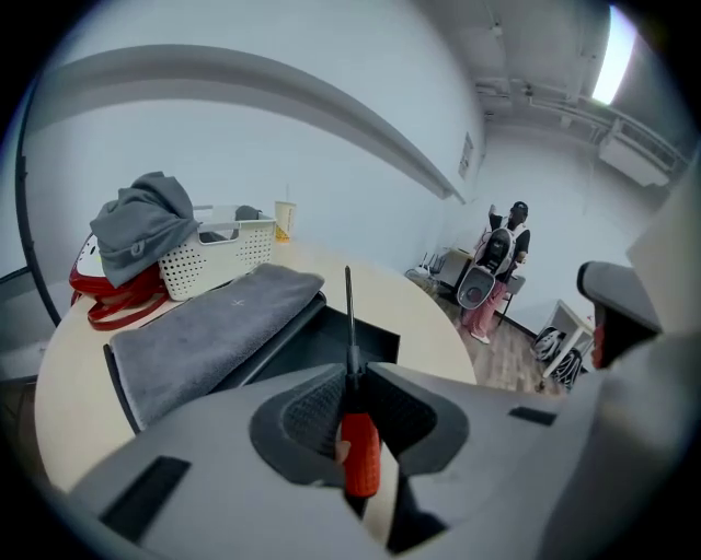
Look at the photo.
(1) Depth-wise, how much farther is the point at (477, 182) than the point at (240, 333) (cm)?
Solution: 186.7 cm
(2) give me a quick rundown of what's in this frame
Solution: A gripper is holding a screwdriver over a round, light-colored table with a dark tray, a gray towel, a white basket and a red bag on it. In the background, a person in a black cap and pink pants stands in a white-walled room with a wood-look floor.
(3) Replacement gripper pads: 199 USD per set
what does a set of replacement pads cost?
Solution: A set costs 199 USD.
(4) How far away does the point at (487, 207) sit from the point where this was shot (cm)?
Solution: 198.5 cm
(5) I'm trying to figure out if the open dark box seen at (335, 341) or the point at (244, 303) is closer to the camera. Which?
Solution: The point at (244, 303)
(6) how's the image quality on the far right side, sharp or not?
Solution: It's blurry on the far right, where something very close to the camera is out of focus.
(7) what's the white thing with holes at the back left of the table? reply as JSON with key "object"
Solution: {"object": "plastic basket"}
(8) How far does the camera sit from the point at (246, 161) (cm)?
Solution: 56.9 cm
